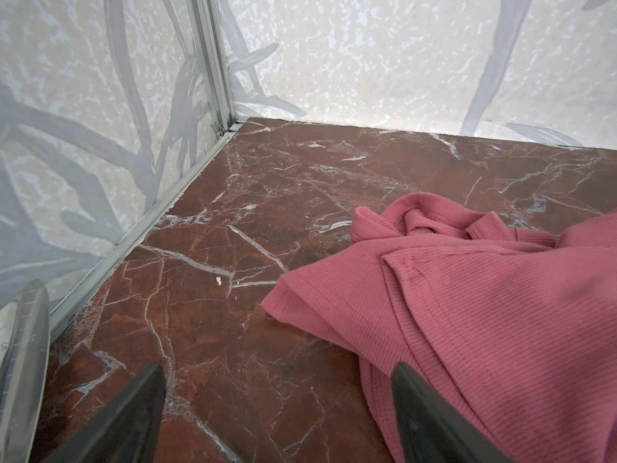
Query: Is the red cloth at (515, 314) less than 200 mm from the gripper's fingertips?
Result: Yes
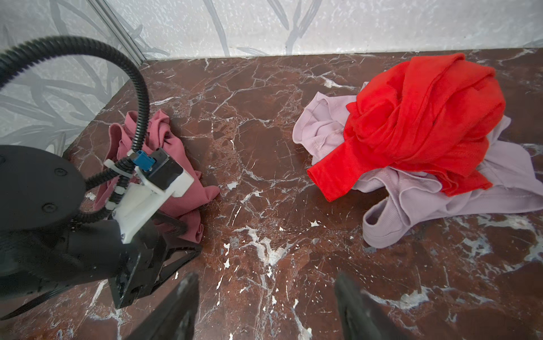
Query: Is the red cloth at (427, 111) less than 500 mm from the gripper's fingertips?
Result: Yes
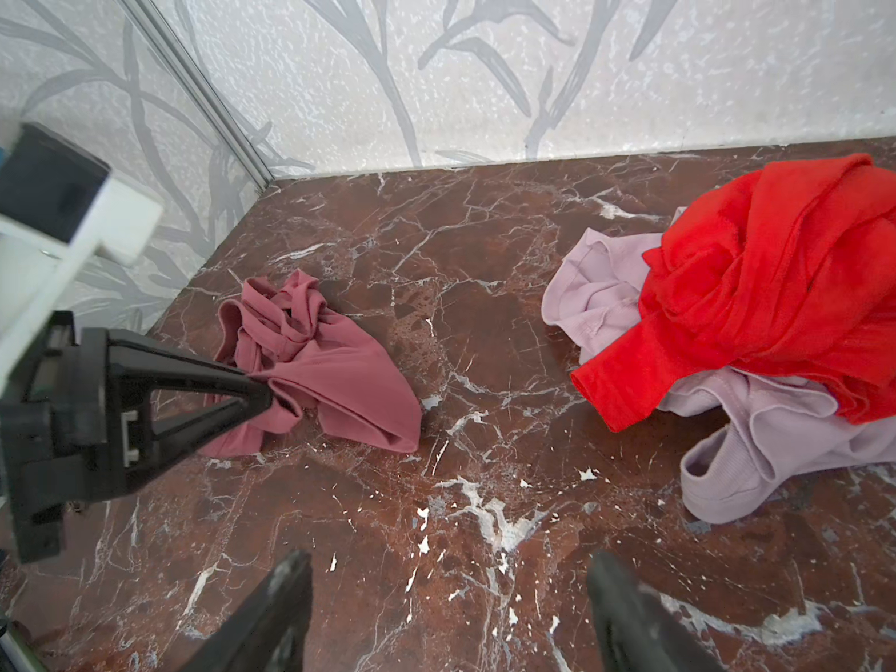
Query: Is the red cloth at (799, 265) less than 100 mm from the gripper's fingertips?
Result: No
